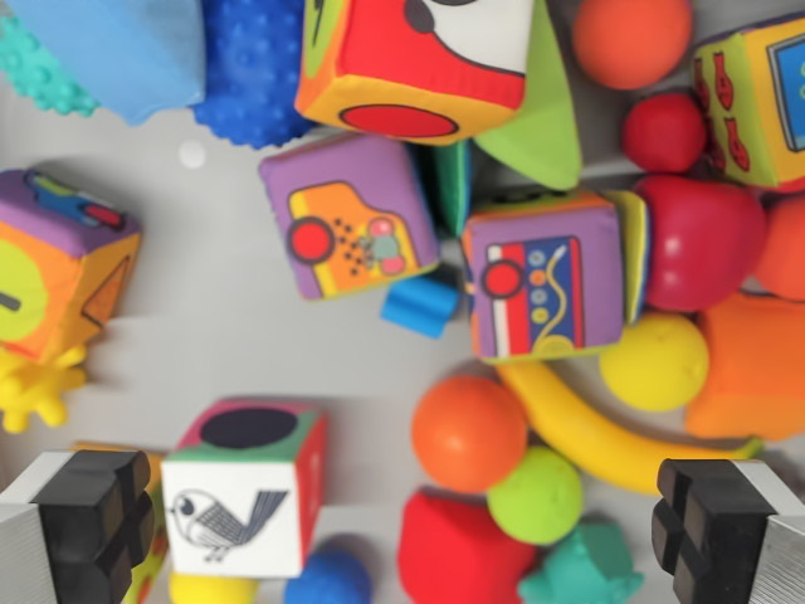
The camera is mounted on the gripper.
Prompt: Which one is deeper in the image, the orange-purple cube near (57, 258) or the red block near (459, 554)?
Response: The red block.

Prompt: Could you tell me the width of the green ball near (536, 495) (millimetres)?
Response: Approximately 60 mm.

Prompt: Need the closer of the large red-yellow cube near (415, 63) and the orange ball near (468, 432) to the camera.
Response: The large red-yellow cube.

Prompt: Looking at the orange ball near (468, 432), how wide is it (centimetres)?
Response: Approximately 7.2 cm.

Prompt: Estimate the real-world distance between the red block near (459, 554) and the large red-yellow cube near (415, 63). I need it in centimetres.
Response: Approximately 31.3 cm.

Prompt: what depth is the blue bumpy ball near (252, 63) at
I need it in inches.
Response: Approximately 12.0 in.

